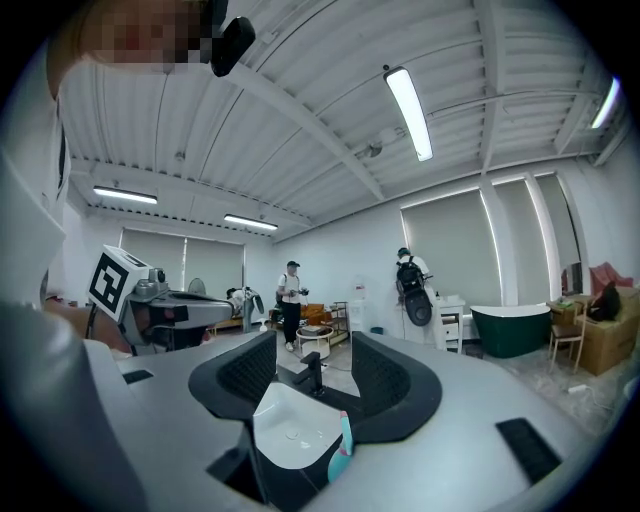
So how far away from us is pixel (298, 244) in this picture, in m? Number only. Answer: 4.22
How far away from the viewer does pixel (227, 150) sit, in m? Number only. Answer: 1.47
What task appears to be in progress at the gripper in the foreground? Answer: Possibly handling or reaching for a light blue object; the exact task is unclear.
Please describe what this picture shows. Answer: A fisheye view from a gripper shows a white-walled room with a ribbed ceiling and strip lights, where two people in caps stand among furniture and a green bathtub, with dark gripper jaws over a white surface and a light blue object in the foreground.
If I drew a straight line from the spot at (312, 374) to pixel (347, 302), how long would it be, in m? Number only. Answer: 2.69
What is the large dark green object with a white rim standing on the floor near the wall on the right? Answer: A bathtub
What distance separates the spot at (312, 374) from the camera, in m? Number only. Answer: 0.52
